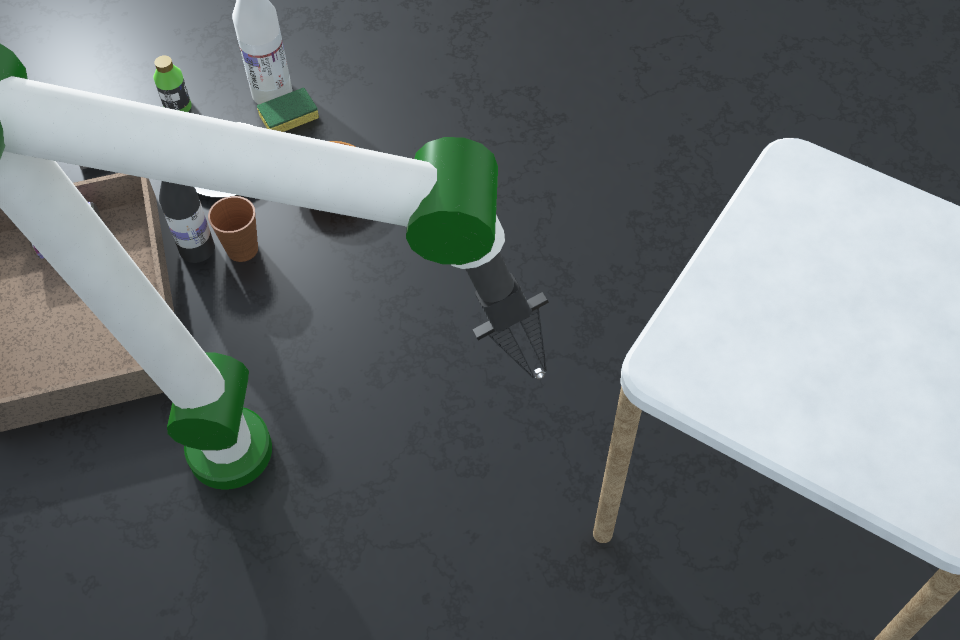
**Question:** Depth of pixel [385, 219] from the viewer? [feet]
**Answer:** 3.9

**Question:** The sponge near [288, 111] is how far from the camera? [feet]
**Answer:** 6.6

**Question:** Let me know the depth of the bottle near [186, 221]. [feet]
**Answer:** 5.8

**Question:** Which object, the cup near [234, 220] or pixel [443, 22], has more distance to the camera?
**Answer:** pixel [443, 22]

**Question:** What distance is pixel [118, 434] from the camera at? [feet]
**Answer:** 5.5

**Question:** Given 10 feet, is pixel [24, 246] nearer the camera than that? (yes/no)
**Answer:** Yes.

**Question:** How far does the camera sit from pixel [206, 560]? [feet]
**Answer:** 5.2

